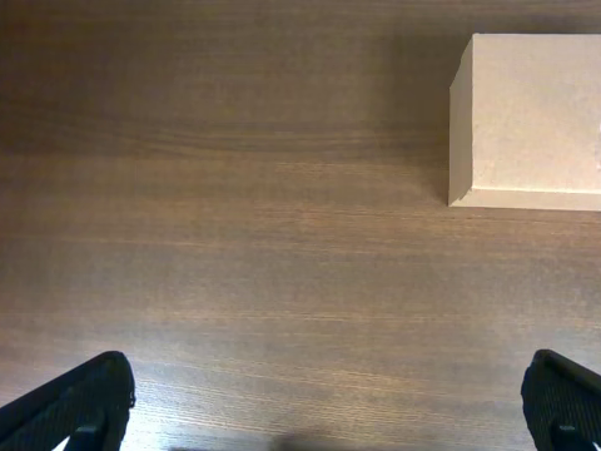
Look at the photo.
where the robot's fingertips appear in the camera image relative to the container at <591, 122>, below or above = below
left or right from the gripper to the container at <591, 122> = right
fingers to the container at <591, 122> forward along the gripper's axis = 10 in
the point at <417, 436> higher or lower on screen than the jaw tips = lower
